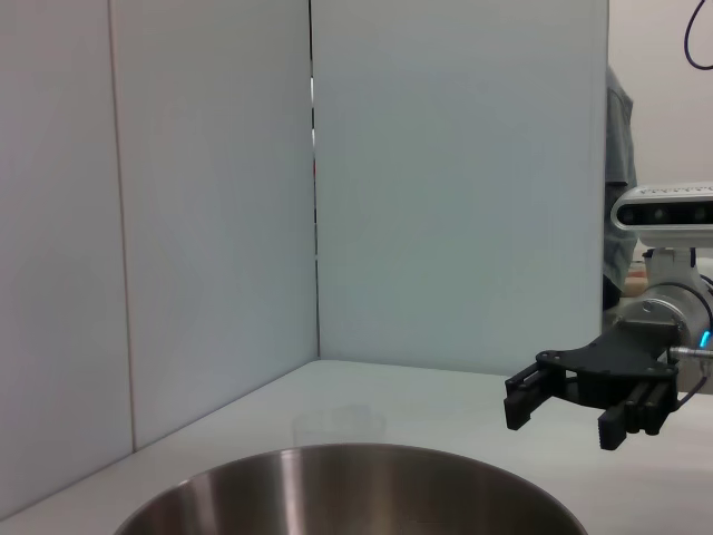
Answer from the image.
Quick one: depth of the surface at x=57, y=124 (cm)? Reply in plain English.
From the viewpoint of this photo, the surface at x=57, y=124 is 56.1 cm away.

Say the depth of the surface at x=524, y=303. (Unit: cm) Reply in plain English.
Seen from the camera, the surface at x=524, y=303 lies at a depth of 89.3 cm.

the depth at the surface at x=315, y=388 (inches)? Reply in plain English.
From the viewpoint of this photo, the surface at x=315, y=388 is 33.5 in away.

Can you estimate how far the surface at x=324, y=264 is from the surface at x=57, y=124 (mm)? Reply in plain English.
The 3D distance between the surface at x=57, y=124 and the surface at x=324, y=264 comes to 496 mm.

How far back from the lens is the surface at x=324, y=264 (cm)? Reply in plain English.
The camera is separated from the surface at x=324, y=264 by 100.0 cm.

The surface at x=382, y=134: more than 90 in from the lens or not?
No.

